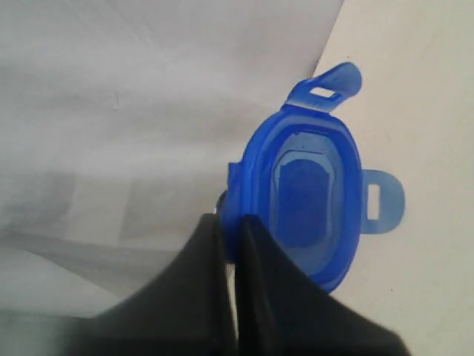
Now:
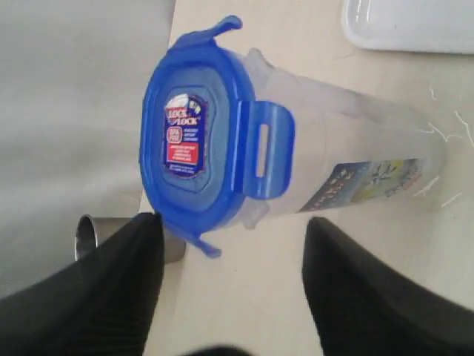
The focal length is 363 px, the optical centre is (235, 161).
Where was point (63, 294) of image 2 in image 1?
on the gripper
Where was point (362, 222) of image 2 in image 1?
out of view
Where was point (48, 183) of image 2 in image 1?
[189, 147]
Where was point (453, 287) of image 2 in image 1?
out of view
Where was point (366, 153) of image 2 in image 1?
out of view
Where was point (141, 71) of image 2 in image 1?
[299, 48]
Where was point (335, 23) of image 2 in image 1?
out of view
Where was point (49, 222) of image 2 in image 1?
[181, 184]
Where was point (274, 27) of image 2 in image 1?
out of view
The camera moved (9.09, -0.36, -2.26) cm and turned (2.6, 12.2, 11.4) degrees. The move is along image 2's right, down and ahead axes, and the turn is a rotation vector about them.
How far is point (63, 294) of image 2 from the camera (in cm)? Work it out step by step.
Same point in image 1: it moves with the camera, so can't triangulate
Estimated depth: about 7.4 cm
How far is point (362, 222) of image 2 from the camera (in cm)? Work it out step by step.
Same point in image 1: out of view, so can't triangulate
Estimated depth: about 29.1 cm
